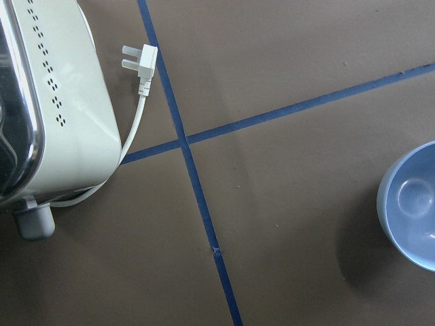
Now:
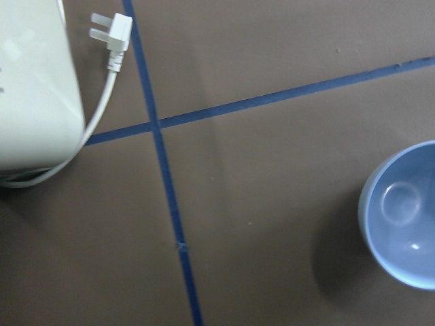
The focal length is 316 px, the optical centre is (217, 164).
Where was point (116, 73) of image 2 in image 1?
[145, 97]
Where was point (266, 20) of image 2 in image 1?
[278, 40]
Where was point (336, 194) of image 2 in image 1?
[354, 193]
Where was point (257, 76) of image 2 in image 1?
[273, 91]
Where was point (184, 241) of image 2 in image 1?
[218, 246]
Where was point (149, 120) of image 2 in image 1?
[177, 137]
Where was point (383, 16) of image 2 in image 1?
[384, 29]
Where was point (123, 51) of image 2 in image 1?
[151, 78]
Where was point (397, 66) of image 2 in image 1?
[400, 74]
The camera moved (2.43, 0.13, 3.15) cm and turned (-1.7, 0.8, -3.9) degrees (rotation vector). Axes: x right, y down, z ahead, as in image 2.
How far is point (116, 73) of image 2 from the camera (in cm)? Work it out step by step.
Same point in image 1: (145, 97)
Lens distortion: small
With the camera's turn undone = (145, 97) rotated by (1.7, -0.8, 3.9) degrees = (145, 82)
Shift in x = 145 - 116 = 29 px
Pixels from centre = 145 - 217 = -72 px
Depth = (focal length * move right - pixels from centre * move ahead) / shift = (316 * 2.43 - (-72) * 3.15) / 29 = (767.88 - (-226.8)) / 29 = 994.68 / 29 = 34.3 cm
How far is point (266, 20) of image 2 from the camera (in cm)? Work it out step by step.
Same point in image 1: (278, 40)
Lens distortion: small
With the camera's turn undone = (278, 40) rotated by (1.7, -0.8, 3.9) degrees = (283, 34)
Shift in x = 283 - 266 = 17 px
Pixels from centre = 283 - 217 = 66 px
Depth = (focal length * move right - pixels from centre * move ahead) / shift = (316 * 2.43 - 66 * 3.15) / 17 = (767.88 - 207.9) / 17 = 559.98 / 17 = 32.9 cm
